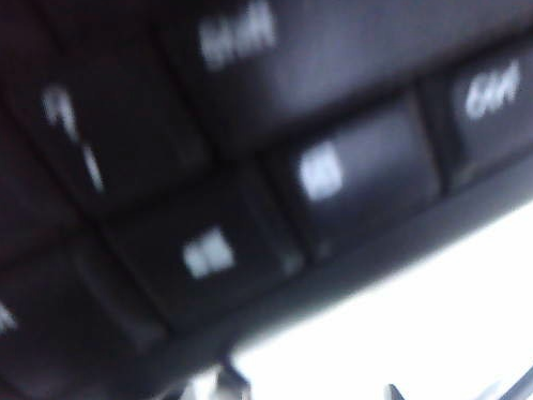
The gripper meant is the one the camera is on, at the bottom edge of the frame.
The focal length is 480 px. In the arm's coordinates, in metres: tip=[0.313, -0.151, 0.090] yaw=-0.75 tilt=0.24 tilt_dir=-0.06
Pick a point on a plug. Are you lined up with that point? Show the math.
Plug: pixel (232, 388)
Where the gripper would land: (282, 367)
Offset right in the image ≈ -0.009 m
Offset up in the image ≈ 0.000 m
Image right, in the arm's axes = (cos(yaw), sin(yaw)) = (cos(-0.75), sin(-0.75)) = (0.732, -0.682)
Image up, in the arm's axes = (-sin(yaw), cos(yaw)) = (0.682, 0.732)
Move = offset right * image right + offset up * image up = -0.009 * (0.732, -0.682) + 0.000 * (0.682, 0.732) = (-0.007, 0.006) m
Target = tip + move = (0.313, -0.151) + (-0.007, 0.006) = (0.306, -0.145) m
Length of the move = sqrt((-0.007)^2 + 0.006^2) = 0.009 m
Lined up (within 0.02 m)? 0.009 < 0.02, so yes
